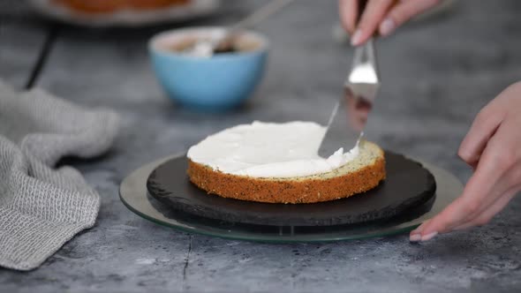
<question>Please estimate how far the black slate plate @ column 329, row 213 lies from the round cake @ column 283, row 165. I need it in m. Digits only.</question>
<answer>0.063</answer>
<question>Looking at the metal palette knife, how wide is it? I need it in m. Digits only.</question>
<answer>0.030</answer>
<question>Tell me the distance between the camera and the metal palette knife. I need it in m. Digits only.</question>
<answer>1.158</answer>
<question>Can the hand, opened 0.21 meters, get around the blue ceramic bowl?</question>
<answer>yep</answer>
